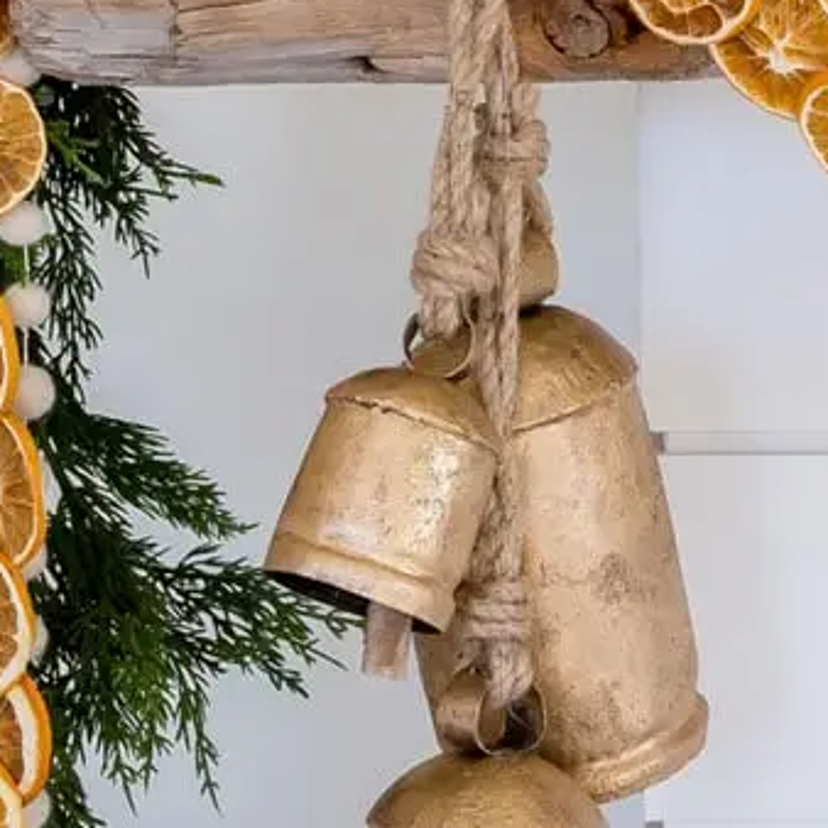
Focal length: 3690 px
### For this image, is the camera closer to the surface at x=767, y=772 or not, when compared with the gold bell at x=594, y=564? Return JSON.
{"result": false}

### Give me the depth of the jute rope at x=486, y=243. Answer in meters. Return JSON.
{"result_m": 1.36}

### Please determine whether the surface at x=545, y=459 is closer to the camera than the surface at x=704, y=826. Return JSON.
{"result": true}

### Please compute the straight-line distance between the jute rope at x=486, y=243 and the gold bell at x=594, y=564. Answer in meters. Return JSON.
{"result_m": 0.13}

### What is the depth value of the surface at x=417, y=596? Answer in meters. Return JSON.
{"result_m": 1.31}

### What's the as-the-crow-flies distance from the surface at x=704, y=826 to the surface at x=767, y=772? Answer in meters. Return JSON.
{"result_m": 0.04}

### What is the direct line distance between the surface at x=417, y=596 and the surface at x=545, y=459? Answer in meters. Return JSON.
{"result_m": 0.10}

